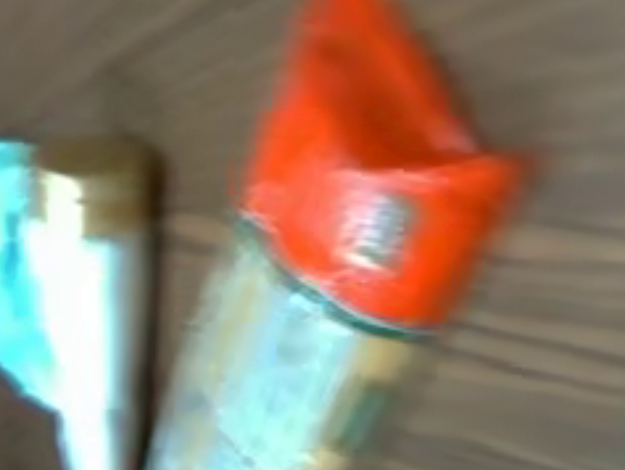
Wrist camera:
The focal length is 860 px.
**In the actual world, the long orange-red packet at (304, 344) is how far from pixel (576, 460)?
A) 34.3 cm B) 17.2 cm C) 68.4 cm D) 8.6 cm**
D

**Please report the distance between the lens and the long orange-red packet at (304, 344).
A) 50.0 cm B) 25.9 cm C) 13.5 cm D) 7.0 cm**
B

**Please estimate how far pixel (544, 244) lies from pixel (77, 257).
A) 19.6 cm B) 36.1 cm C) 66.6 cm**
A

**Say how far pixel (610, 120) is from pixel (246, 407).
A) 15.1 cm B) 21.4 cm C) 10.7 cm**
A

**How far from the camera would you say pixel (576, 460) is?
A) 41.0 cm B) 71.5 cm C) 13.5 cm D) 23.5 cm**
D

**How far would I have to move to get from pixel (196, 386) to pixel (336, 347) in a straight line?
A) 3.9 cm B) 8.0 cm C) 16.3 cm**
B

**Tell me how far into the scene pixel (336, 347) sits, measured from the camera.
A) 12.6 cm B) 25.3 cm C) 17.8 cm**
B

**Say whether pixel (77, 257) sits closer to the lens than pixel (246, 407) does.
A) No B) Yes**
A

